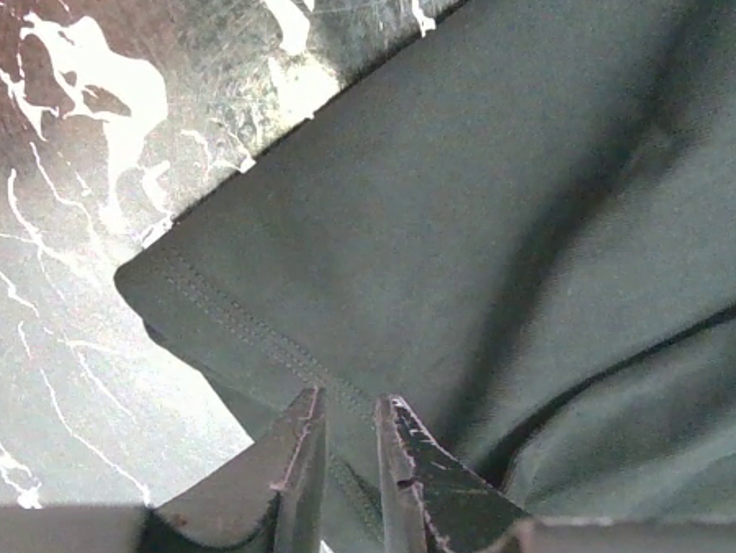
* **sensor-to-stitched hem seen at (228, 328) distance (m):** 0.176
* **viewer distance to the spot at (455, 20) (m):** 0.154
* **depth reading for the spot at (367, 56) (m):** 0.164
